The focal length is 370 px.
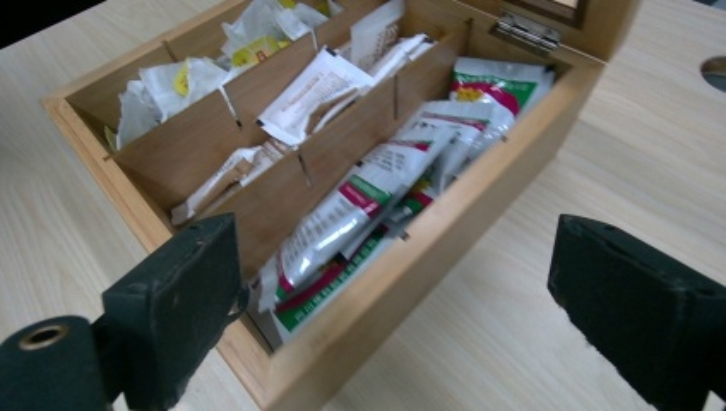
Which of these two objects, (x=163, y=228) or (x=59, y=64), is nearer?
(x=163, y=228)

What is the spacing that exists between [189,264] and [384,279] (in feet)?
0.281

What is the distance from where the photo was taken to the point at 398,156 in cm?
19.2

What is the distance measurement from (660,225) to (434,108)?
0.511 ft

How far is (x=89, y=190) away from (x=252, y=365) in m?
0.230

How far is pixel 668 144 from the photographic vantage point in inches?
10.14

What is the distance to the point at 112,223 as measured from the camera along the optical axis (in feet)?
0.845

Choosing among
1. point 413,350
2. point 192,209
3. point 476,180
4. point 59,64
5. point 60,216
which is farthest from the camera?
point 59,64

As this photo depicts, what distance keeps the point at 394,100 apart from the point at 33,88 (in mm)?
359

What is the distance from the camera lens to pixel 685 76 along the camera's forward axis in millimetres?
292

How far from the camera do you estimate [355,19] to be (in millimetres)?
252

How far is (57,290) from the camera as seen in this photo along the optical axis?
0.233m

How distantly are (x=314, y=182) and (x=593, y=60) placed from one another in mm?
165

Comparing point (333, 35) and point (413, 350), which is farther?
point (333, 35)

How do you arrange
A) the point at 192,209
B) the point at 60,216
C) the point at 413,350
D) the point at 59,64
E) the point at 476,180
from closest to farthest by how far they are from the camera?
the point at 476,180 → the point at 413,350 → the point at 192,209 → the point at 60,216 → the point at 59,64

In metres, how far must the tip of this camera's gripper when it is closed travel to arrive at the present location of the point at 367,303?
0.040

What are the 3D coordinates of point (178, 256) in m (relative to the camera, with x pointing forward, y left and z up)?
(0.070, 0.035, -0.010)

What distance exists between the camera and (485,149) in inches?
7.39

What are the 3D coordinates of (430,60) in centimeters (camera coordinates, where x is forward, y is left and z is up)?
(22.2, -4.1, 8.6)

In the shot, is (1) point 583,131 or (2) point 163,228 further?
(1) point 583,131

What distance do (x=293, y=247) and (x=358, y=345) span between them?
0.054m

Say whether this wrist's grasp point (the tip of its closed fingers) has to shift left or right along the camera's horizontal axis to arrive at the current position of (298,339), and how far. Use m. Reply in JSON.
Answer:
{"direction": "left", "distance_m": 0.032}

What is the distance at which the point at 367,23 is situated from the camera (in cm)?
24.4

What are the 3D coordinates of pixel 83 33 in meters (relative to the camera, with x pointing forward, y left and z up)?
(0.394, 0.298, 0.183)

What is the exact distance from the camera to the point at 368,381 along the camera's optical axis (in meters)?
0.193

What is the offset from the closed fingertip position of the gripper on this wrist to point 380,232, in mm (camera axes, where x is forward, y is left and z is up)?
(58, 0, -6)

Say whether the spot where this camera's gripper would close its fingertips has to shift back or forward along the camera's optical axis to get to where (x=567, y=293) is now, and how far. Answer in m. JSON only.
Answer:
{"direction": "back", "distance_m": 0.025}
